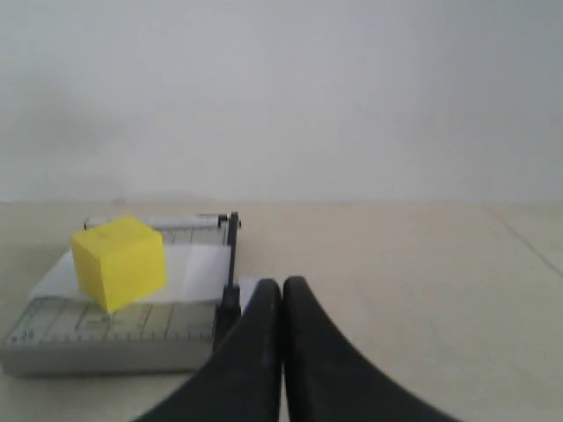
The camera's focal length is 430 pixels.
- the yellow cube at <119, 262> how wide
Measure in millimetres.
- 80 millimeters.
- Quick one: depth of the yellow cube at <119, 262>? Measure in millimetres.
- 380 millimeters.
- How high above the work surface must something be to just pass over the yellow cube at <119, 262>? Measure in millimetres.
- 95 millimeters.
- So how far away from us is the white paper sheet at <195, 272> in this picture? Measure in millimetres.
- 450 millimeters.
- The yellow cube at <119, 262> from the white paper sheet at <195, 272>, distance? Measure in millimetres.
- 90 millimeters.
